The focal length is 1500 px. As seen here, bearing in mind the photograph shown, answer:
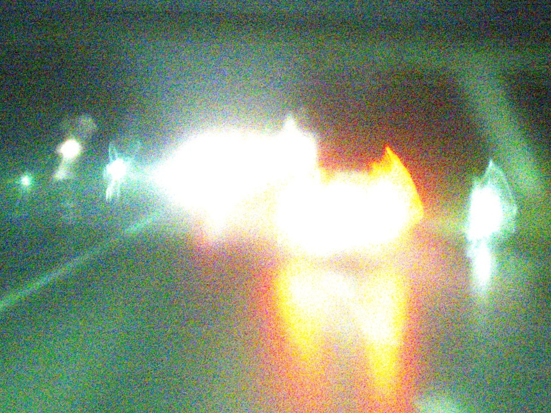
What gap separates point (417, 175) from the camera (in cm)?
2151

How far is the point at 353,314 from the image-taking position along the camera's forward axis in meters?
21.5

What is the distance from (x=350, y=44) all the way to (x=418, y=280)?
25.5m

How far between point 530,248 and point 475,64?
11.9m

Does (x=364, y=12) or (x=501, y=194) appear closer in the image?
(x=501, y=194)

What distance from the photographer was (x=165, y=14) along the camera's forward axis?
4439 centimetres

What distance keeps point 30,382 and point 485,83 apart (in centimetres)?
3767

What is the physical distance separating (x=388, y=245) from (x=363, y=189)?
0.88m

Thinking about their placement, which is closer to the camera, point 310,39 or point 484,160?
point 484,160

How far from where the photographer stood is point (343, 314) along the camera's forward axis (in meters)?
21.6

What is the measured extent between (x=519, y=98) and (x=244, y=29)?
896cm

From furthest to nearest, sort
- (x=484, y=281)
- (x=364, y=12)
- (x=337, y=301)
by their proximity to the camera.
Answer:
1. (x=364, y=12)
2. (x=484, y=281)
3. (x=337, y=301)

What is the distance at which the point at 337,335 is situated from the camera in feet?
70.8

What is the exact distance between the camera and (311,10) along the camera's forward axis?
146ft

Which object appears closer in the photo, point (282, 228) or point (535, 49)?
point (282, 228)

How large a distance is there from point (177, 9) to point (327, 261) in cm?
2413

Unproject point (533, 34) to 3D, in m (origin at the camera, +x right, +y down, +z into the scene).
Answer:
(7.69, -5.09, 44.64)

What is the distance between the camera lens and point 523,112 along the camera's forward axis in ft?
153

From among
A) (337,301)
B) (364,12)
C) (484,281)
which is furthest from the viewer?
(364,12)

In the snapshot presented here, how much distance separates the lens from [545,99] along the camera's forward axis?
183 feet

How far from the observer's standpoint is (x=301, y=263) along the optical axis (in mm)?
21520

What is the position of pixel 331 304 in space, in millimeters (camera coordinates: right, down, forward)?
(811, 1403, 21612)

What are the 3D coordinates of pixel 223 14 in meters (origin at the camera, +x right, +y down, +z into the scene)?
(-1.55, -5.65, 44.28)
